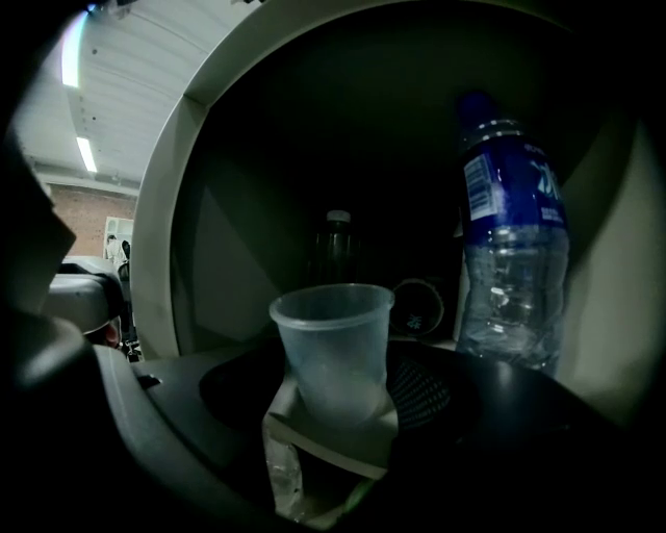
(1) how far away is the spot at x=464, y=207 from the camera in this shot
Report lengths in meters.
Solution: The depth is 0.073 meters.
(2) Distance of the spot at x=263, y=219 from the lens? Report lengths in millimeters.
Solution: About 169 millimeters from the camera.
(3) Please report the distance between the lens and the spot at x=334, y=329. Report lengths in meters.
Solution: Approximately 0.064 meters.
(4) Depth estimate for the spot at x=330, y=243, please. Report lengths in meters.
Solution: About 0.233 meters from the camera.
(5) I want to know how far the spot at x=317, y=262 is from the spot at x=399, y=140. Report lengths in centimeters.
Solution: Estimated: 19.0 centimeters.
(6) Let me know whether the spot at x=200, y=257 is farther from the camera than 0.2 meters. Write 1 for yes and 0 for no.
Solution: 0
